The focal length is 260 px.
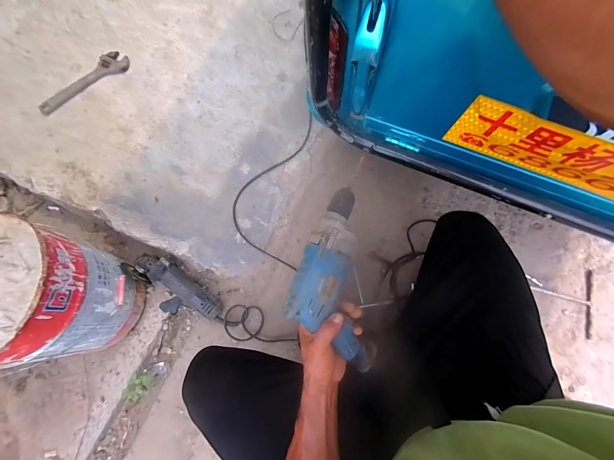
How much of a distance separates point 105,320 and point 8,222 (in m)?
0.285

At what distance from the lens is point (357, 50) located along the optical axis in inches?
12.03

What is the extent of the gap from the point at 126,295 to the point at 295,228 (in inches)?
20.09

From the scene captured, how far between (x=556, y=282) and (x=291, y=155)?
0.901 metres

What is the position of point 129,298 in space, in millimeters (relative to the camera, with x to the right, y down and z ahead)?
(-493, 190, 720)

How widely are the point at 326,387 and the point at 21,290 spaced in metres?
0.571

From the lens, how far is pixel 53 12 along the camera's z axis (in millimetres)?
836

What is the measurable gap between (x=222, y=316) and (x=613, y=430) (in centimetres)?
76.9

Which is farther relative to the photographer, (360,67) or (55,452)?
(55,452)

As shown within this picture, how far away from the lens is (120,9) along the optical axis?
2.878ft

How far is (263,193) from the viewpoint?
837 millimetres

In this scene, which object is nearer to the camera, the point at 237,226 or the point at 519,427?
the point at 519,427

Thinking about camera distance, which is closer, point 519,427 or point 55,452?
point 519,427

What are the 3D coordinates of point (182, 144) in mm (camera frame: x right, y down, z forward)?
(-391, -270, 812)

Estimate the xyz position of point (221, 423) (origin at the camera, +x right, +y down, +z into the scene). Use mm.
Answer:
(-152, 346, 464)

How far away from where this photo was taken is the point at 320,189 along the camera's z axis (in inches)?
33.35

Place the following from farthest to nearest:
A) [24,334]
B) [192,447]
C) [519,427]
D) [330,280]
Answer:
[192,447]
[24,334]
[330,280]
[519,427]

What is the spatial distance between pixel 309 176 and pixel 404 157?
450 mm

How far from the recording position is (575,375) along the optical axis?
0.703 meters

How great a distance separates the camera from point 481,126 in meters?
0.359

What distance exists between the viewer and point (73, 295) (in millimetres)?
543

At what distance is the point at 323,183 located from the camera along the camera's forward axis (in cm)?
84.7

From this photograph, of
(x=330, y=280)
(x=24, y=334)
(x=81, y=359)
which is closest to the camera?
(x=330, y=280)
